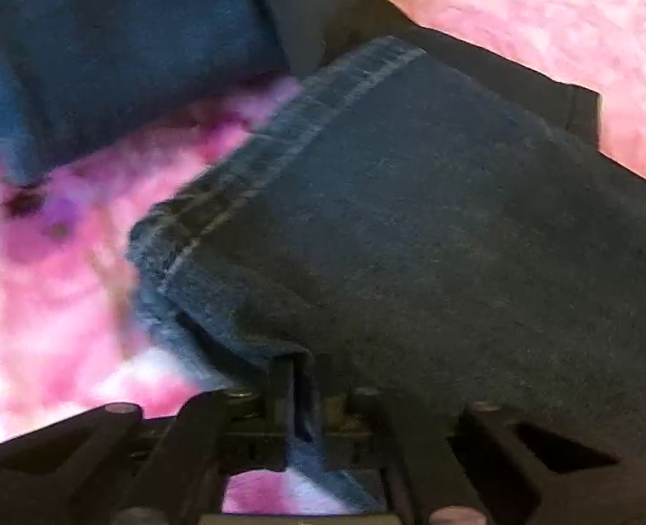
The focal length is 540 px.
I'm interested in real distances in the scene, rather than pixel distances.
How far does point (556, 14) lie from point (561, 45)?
49 mm

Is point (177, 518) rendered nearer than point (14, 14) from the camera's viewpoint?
Yes

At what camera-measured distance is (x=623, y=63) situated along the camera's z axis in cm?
32.7

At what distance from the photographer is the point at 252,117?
230 mm

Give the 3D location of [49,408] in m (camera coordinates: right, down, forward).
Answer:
(-0.089, 0.048, 0.155)

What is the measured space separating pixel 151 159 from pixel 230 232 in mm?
61

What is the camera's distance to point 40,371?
160mm

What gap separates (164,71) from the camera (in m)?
0.18

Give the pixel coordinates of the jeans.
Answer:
(459, 240)

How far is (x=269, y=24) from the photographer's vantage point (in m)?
0.21

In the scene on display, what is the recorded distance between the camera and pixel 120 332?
171mm

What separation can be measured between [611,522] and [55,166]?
0.19 metres

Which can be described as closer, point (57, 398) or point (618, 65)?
point (57, 398)

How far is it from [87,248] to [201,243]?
0.158ft

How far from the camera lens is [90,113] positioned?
17.4cm

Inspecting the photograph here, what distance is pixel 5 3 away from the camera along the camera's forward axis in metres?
0.14

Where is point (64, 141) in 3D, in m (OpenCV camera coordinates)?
(-0.091, -0.043, 0.172)

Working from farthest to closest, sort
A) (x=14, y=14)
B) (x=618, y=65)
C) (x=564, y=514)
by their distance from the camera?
1. (x=618, y=65)
2. (x=14, y=14)
3. (x=564, y=514)
